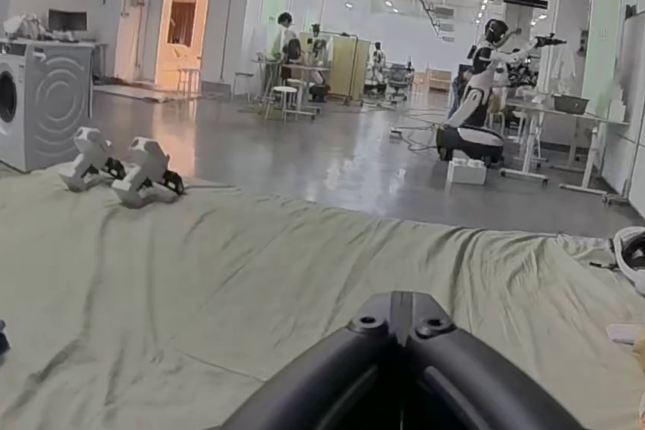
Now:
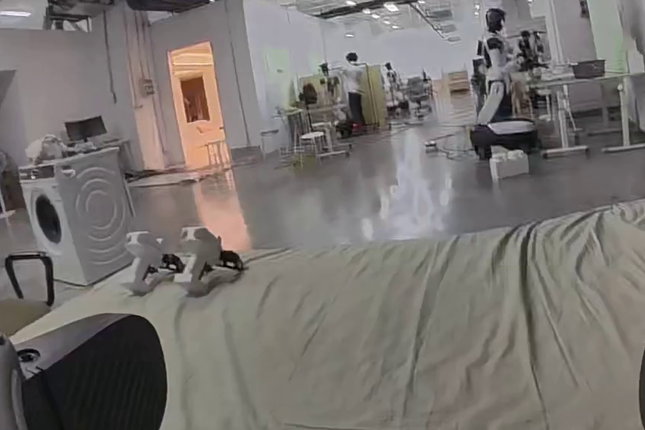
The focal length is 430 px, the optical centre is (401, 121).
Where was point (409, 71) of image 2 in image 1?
[396, 56]
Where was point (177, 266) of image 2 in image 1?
[119, 173]
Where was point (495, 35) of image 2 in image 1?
[489, 45]
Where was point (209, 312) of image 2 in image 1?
[137, 225]
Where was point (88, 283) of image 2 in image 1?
[27, 168]
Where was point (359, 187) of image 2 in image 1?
[315, 152]
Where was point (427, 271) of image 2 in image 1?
[362, 245]
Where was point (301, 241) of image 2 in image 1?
[245, 188]
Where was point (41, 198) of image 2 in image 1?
[5, 74]
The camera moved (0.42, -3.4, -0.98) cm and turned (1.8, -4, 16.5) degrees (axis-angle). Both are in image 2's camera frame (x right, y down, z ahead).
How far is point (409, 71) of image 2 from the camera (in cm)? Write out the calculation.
Match in image 1: (396, 56)
Lens distortion: small
Without the rotation = (396, 56) rotated by (-1.8, 4, -16.5) degrees = (409, 69)
Shift in y = 69 - 71 = -2 px, too small to triangulate
Depth by eye ≈ 771.1 cm
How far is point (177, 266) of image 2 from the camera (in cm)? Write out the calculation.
Match in image 1: (119, 173)
Lens distortion: too large to triangulate
Depth by eye ≈ 123.7 cm
